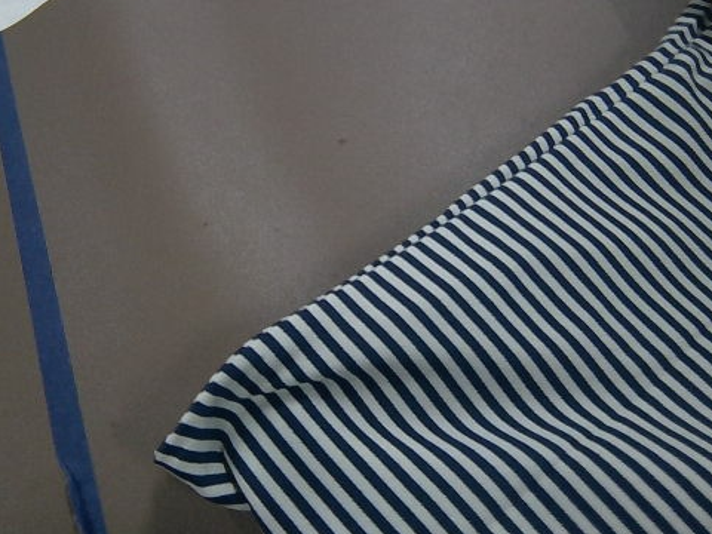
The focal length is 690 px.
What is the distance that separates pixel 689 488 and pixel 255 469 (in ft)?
0.387

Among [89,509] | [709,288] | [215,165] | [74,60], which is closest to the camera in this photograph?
[89,509]

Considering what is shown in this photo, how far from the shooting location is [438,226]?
239mm

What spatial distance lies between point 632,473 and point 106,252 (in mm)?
183

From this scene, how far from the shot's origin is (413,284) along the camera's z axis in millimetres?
219

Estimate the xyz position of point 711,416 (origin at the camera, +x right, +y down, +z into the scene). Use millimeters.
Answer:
(105, 44, 210)

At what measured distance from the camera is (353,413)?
0.670ft

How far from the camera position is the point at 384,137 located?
0.873 feet

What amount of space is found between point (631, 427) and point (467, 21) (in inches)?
7.02

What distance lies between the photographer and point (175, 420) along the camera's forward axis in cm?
21.7

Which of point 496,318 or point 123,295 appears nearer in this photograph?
point 496,318

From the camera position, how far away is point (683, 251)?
0.760 feet

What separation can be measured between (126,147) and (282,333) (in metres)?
0.112

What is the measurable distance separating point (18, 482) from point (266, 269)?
101 mm

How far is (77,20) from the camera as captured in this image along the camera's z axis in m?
0.296

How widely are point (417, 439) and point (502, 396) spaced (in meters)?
0.029

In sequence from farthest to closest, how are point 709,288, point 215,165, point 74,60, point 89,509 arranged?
point 74,60
point 215,165
point 709,288
point 89,509

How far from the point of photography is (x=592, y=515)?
0.622 feet

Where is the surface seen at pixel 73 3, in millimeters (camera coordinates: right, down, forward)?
(-126, -117, 299)

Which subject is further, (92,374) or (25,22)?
(25,22)

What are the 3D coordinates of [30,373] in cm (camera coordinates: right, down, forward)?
(-10.7, 3.5, 22.4)

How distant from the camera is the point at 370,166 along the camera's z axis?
26.0 cm

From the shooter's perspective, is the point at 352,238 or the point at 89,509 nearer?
the point at 89,509
